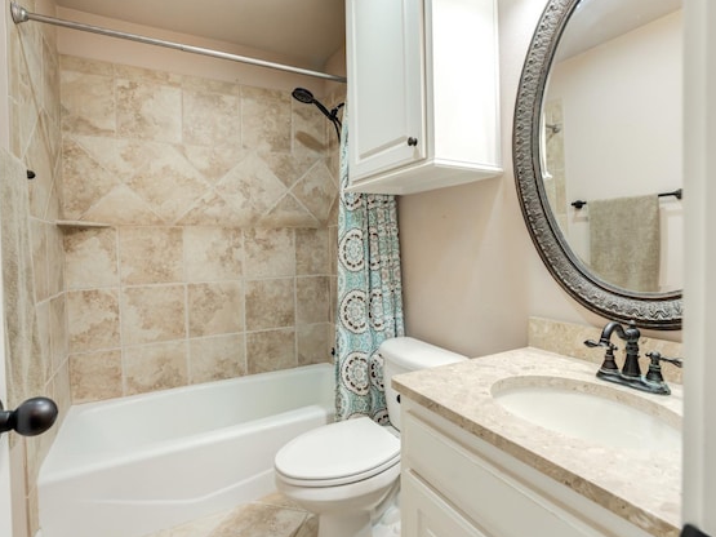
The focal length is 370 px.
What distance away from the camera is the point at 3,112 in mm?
1043

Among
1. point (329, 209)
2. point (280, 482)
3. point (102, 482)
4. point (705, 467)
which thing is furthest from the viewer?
point (329, 209)

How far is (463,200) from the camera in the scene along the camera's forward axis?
1463 mm

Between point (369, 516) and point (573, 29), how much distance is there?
1.77 metres

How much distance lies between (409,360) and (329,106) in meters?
1.82

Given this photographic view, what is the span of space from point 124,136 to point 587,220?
2229 mm

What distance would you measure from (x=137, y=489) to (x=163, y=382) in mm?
691

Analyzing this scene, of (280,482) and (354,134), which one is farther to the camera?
(354,134)

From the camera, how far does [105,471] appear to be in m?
1.46

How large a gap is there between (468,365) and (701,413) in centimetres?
80

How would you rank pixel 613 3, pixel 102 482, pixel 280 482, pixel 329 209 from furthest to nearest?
pixel 329 209 → pixel 102 482 → pixel 280 482 → pixel 613 3

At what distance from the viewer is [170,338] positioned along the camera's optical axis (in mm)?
2132

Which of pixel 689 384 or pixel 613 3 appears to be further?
pixel 613 3

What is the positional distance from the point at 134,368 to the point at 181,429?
1.43 feet

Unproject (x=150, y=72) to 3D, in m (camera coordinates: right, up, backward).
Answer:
(-1.16, 1.09, -2.04)

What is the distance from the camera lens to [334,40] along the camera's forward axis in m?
2.22

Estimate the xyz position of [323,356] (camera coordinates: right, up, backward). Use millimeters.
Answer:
(-250, -629, -2604)

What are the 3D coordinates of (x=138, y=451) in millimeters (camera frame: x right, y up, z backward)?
(-933, -776, -1556)

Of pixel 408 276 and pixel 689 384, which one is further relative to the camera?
pixel 408 276

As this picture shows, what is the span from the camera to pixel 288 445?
4.55ft

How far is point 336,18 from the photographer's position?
2.01 metres

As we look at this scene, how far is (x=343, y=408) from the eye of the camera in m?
1.73

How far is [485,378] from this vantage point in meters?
0.94
